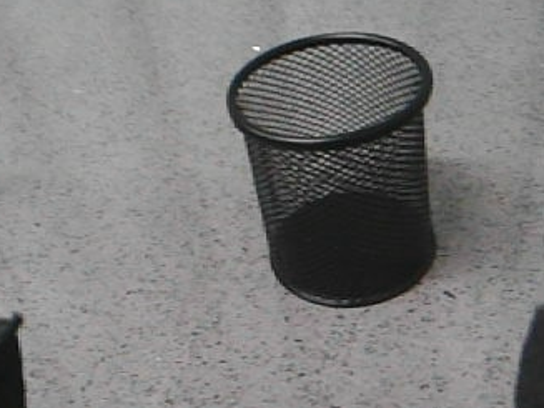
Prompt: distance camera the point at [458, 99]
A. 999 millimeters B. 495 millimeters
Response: B

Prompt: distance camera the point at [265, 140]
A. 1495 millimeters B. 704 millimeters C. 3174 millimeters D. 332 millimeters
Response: D

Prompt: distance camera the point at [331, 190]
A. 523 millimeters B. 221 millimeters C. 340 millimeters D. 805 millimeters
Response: C

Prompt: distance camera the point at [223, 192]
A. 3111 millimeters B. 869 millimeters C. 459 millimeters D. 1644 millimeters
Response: C

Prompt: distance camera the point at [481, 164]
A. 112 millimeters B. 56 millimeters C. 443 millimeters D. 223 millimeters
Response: C

